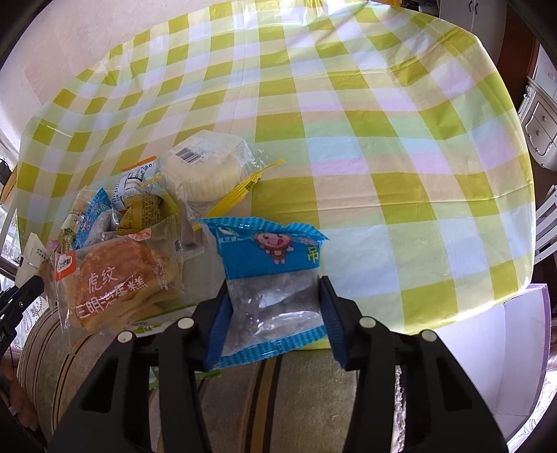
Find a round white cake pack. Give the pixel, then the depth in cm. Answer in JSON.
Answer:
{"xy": [205, 167], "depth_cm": 15.3}

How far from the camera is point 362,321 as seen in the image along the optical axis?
77 millimetres

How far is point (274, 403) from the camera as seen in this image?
9.4 centimetres

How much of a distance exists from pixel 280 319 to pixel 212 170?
0.375 feet

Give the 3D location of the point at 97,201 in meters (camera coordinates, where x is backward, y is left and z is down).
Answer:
(-0.163, 0.186, -0.029)

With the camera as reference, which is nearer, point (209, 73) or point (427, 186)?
point (427, 186)

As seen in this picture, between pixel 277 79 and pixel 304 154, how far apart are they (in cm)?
19.1

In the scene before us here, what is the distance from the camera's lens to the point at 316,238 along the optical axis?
121mm

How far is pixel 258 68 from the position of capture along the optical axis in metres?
0.314

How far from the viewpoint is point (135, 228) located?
0.505 ft

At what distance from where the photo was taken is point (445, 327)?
0.400ft

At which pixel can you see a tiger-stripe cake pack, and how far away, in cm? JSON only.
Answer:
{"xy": [115, 282], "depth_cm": 10.6}

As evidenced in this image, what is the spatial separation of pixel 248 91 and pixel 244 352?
0.338m

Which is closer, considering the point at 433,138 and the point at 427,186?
the point at 427,186

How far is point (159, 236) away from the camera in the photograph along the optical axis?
14.2 centimetres

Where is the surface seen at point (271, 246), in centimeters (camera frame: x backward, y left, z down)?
(-11.1, 0.3, 0.9)

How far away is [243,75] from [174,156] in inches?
10.53

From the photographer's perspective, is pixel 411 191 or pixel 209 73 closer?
pixel 411 191

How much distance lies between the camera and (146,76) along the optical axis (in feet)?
1.125
